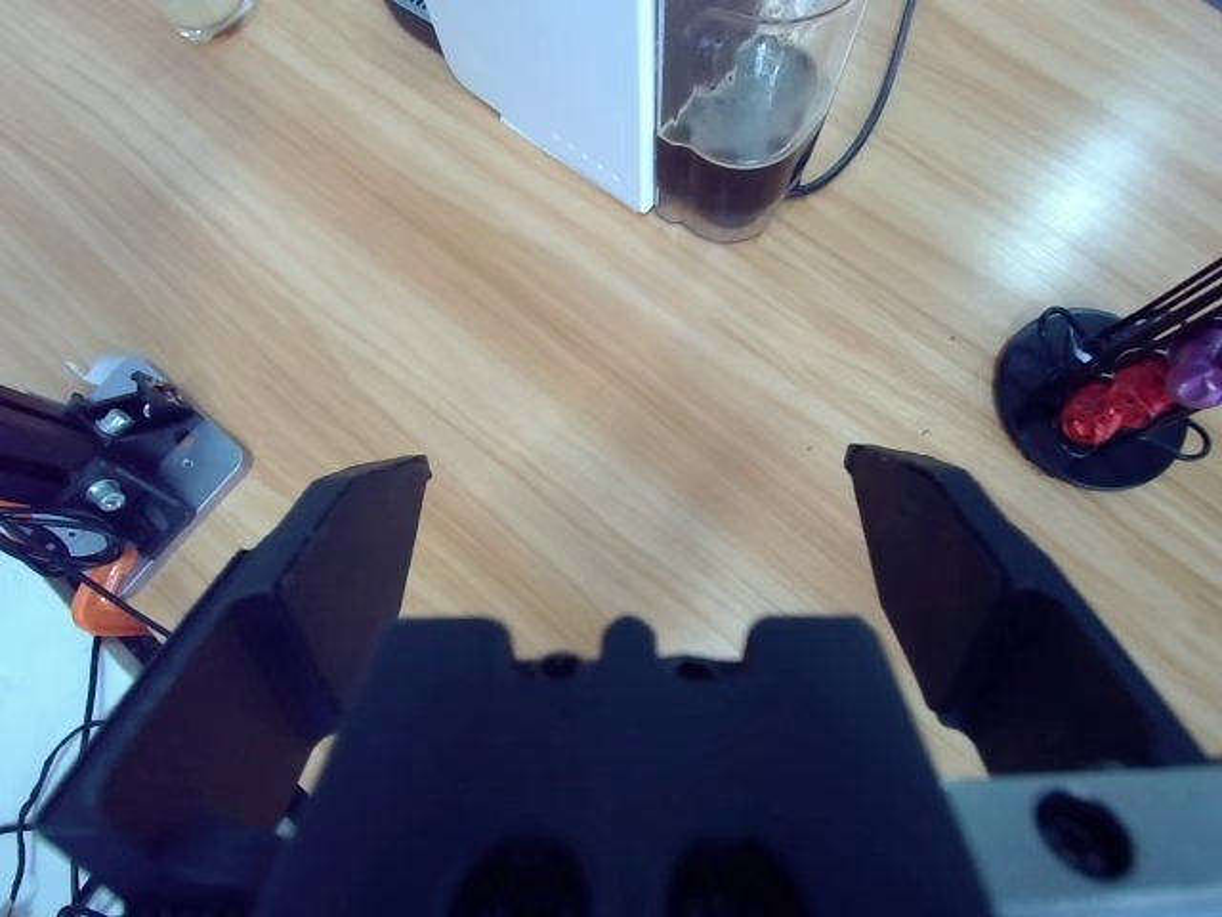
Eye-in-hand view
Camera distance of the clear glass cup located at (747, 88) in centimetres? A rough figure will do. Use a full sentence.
The z-distance from the camera to the clear glass cup located at (747, 88) is 25 cm.

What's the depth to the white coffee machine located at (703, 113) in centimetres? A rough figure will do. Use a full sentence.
In this image, the depth of the white coffee machine located at (703, 113) is roughly 27 cm.

